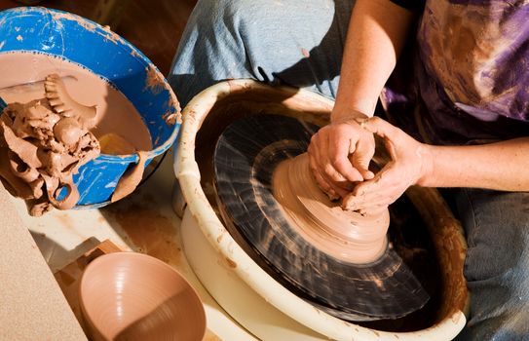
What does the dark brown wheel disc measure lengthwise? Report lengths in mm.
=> 296 mm
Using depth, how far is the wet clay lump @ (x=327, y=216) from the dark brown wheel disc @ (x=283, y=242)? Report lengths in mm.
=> 63 mm
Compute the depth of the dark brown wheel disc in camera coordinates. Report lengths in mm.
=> 1050 mm
